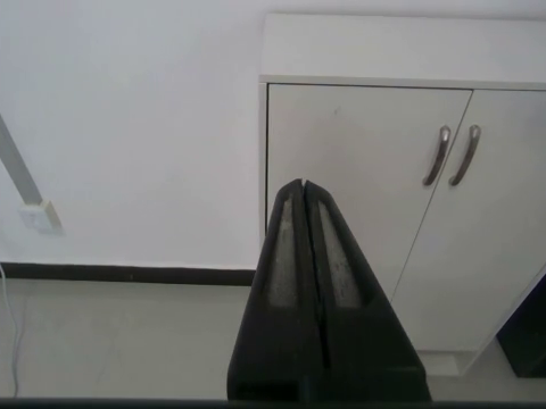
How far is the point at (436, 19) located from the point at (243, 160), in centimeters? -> The distance is about 40.6cm.
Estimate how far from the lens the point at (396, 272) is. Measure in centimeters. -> It's 59.5cm away.
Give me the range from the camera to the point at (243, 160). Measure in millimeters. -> Its depth is about 748mm.
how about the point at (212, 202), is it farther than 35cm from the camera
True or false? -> true
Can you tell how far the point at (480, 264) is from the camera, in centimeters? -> Somewhere near 58.0cm.
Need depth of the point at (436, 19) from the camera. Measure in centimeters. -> Roughly 56.6cm from the viewpoint.
